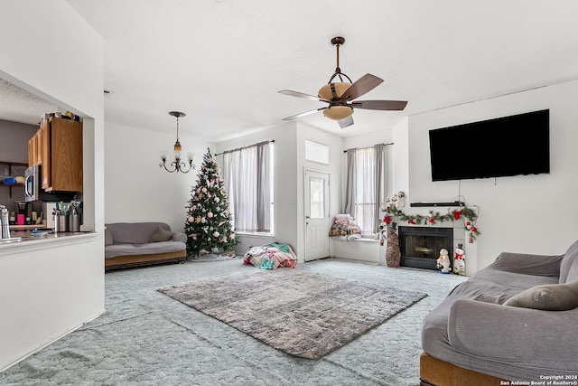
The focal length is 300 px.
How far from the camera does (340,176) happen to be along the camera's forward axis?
7.67 meters

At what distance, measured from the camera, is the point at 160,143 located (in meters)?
7.23

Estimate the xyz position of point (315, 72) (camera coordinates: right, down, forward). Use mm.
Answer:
(362, -1630, 4098)

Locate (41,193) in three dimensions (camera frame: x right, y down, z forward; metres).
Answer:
(-2.84, 0.01, 3.46)

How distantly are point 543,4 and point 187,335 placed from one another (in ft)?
14.4

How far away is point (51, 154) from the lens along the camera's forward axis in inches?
122

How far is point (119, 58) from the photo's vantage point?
12.2 ft

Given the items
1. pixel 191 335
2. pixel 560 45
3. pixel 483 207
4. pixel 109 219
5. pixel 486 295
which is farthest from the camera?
pixel 109 219

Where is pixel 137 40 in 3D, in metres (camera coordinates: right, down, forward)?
(-1.66, -1.67, 3.31)

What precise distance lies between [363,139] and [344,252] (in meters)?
2.76

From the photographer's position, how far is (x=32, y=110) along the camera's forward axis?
5293mm

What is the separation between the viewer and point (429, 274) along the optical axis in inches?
209

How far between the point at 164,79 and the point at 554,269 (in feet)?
16.9

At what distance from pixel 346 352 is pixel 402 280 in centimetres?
280

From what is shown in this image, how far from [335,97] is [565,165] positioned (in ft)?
12.6

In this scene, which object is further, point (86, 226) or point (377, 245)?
point (377, 245)

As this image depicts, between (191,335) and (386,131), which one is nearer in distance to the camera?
(191,335)

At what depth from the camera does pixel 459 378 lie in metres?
1.50

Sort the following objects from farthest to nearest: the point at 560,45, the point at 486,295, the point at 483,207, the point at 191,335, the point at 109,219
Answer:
the point at 109,219
the point at 483,207
the point at 560,45
the point at 191,335
the point at 486,295

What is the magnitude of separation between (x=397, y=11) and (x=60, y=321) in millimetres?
4136

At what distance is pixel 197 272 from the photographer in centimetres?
548

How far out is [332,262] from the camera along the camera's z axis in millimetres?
6508

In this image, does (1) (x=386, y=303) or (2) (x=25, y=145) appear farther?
(2) (x=25, y=145)
